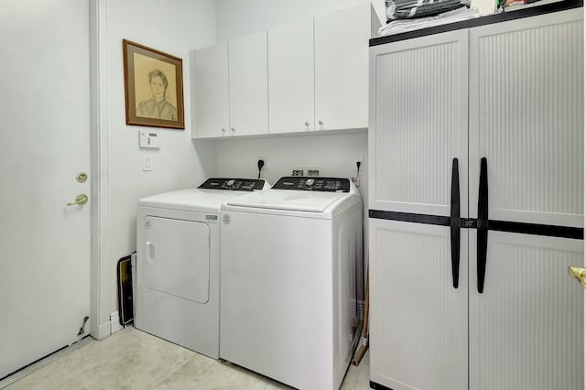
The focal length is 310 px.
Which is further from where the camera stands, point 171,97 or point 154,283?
point 171,97

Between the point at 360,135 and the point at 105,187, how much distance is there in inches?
71.0

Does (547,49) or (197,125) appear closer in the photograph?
(547,49)

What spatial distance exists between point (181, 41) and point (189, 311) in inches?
83.9

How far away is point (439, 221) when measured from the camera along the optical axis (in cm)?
140

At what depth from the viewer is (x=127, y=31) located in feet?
7.05

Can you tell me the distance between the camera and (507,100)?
1.25 meters

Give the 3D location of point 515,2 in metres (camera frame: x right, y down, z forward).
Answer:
(0.91, -0.79, 1.25)

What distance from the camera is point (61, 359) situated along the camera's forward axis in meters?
1.86

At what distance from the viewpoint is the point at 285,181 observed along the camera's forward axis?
233cm

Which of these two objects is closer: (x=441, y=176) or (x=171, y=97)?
(x=441, y=176)

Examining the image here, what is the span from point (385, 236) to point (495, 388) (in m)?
0.79

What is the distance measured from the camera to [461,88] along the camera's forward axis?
133 cm

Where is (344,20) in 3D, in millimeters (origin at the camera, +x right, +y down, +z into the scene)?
(326, -1098, 1921)

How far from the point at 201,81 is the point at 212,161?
724 mm

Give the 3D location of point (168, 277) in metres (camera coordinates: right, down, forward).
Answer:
(-0.82, 0.55, 2.03)

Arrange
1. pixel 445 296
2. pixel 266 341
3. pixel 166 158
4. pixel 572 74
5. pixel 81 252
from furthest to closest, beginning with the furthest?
pixel 166 158 > pixel 81 252 > pixel 266 341 > pixel 445 296 > pixel 572 74

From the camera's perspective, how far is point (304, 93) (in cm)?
211

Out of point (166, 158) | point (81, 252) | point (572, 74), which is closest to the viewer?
point (572, 74)

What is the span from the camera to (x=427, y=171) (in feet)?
4.64

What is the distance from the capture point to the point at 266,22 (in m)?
2.57

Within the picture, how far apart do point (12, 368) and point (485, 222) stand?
2.59 m

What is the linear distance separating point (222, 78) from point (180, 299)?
1.70m
